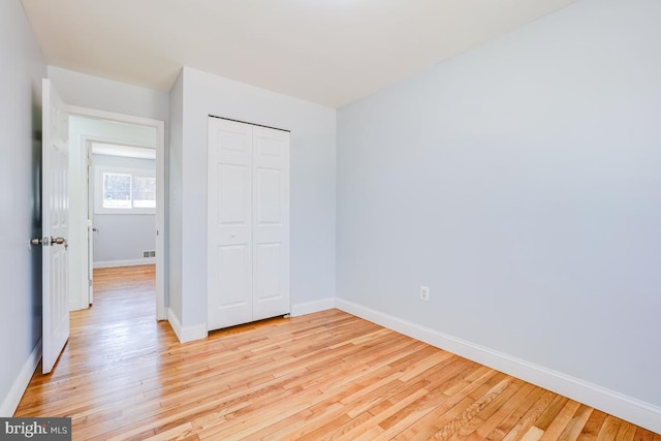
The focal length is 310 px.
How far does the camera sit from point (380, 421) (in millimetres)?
1673

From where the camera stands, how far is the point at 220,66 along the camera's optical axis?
105 inches

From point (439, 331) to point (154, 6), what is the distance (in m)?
3.15

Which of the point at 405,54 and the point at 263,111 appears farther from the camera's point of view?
the point at 263,111

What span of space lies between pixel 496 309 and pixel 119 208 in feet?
24.2

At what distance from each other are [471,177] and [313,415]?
2.00 m

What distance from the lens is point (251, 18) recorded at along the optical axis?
2.02 metres

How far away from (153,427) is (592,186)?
2813mm

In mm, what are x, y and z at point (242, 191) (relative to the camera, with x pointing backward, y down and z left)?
(-3055, -289, 883)

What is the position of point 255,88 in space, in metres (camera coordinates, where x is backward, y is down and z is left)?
(-3.09, -1.34, 0.76)

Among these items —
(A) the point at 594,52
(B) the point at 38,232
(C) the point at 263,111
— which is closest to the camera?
(A) the point at 594,52

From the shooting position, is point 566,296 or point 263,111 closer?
point 566,296

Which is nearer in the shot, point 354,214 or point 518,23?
point 518,23

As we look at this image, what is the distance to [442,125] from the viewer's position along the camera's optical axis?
8.52 feet

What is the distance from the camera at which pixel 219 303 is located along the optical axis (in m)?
2.92

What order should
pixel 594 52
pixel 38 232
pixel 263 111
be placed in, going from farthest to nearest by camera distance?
1. pixel 263 111
2. pixel 38 232
3. pixel 594 52

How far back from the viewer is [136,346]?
2596 millimetres

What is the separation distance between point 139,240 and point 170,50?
18.6 feet

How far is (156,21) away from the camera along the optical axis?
2.05 metres

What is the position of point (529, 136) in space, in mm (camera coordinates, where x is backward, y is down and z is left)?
(-2080, -570, -1354)

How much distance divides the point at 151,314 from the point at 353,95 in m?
3.30

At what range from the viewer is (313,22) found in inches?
80.9

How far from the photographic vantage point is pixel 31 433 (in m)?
1.51
